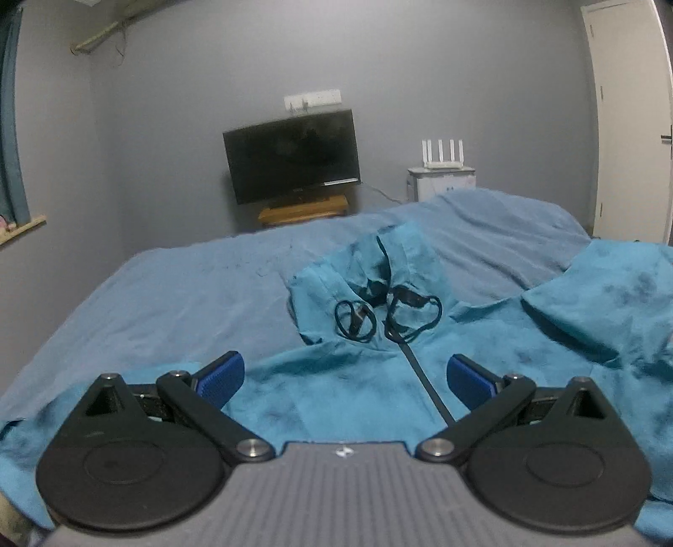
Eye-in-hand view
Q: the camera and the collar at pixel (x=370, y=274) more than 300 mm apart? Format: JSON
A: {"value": true}
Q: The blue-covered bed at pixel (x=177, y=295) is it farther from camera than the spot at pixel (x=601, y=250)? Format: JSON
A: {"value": true}
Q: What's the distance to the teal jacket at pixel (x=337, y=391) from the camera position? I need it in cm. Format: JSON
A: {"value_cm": 41}
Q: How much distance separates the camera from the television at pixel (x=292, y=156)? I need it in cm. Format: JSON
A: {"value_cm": 172}
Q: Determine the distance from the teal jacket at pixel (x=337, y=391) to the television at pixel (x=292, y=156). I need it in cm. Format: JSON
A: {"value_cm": 162}
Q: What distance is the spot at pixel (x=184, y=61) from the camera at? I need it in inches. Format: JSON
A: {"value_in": 60}
